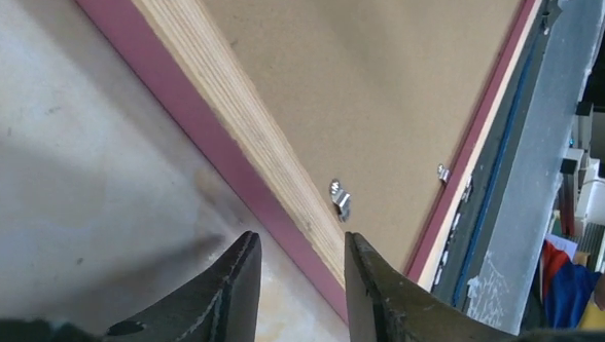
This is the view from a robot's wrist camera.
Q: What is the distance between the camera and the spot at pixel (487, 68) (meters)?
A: 0.327 m
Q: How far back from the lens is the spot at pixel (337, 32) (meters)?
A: 0.169 m
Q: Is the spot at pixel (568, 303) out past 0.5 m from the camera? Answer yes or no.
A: yes
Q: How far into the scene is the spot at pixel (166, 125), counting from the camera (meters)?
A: 0.124 m
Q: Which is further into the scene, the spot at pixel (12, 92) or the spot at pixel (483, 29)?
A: the spot at pixel (483, 29)
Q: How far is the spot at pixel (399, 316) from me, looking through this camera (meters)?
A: 0.080 m
